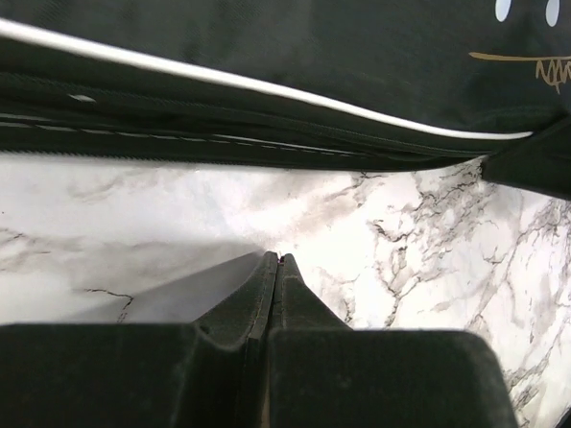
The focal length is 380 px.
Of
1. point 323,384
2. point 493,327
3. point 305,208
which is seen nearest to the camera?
point 323,384

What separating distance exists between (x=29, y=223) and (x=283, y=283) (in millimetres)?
75

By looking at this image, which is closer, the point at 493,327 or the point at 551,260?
the point at 493,327

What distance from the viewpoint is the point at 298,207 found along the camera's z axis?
0.161 metres

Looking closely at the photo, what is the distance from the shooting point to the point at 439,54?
0.549 feet

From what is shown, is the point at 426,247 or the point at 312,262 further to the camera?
the point at 426,247

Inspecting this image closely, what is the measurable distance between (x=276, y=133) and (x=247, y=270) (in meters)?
0.054

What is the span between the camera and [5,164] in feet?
0.342

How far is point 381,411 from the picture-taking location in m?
0.029

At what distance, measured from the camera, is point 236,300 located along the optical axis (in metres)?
0.097

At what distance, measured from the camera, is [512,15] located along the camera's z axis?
19.4 cm

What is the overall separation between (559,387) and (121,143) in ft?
1.389

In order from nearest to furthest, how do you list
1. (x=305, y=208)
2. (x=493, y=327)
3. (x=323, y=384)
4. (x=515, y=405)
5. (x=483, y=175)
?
1. (x=323, y=384)
2. (x=305, y=208)
3. (x=483, y=175)
4. (x=493, y=327)
5. (x=515, y=405)

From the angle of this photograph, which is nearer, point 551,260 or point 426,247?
point 426,247

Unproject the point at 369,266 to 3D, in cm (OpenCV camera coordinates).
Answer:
(4.2, 2.6, 18.8)

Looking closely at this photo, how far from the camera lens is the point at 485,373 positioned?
0.102ft

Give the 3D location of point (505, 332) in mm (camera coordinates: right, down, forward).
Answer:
(164, 89, 274)

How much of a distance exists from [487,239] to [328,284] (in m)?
0.143

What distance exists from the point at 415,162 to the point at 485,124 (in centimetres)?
4.1

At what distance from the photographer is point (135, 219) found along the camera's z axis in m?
0.124

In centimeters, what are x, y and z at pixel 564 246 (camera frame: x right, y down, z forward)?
(25.3, 2.9, 33.1)

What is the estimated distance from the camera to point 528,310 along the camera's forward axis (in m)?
0.295

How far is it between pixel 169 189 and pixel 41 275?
4.5 cm
